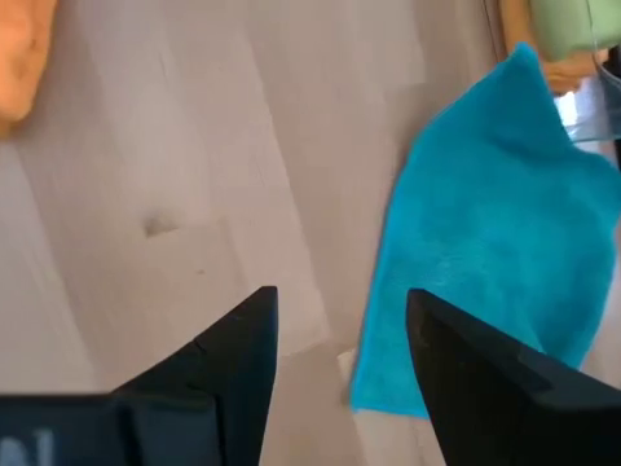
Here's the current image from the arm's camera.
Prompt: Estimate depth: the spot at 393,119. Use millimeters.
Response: 313 millimeters

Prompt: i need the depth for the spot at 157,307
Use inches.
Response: 9.3 inches

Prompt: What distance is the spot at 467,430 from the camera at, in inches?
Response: 2.8 inches

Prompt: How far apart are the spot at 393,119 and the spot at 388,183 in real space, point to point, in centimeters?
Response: 4.8 centimeters

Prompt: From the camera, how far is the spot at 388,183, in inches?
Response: 12.2 inches

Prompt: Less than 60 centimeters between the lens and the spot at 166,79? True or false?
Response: true

